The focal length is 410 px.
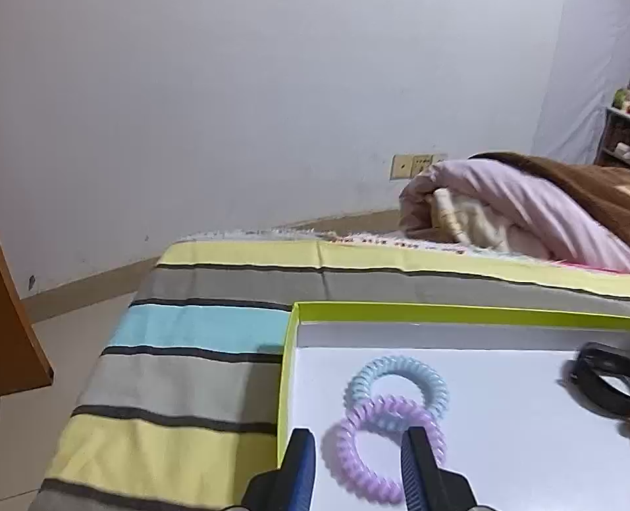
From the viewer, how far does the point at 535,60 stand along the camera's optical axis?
1.423 meters

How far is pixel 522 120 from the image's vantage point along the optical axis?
1558mm

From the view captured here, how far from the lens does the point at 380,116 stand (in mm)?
1284

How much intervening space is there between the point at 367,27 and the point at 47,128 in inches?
37.21

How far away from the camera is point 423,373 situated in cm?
21.9

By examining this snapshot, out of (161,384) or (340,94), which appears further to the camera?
(340,94)

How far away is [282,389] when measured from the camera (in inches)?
6.91

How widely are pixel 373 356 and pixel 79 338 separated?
1.007 metres

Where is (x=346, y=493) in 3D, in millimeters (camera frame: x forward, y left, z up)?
(158, -13, -106)

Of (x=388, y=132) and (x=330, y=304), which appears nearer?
(x=330, y=304)

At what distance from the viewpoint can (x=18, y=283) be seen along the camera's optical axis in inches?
38.68

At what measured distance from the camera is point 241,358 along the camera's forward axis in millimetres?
236

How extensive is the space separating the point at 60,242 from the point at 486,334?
1149mm

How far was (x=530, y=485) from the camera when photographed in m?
0.157

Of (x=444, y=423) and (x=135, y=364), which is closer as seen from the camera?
(x=444, y=423)

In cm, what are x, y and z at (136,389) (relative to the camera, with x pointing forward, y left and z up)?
(20.9, 10.5, -7.3)

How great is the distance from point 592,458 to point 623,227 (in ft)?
1.710

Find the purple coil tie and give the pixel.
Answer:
(382, 448)
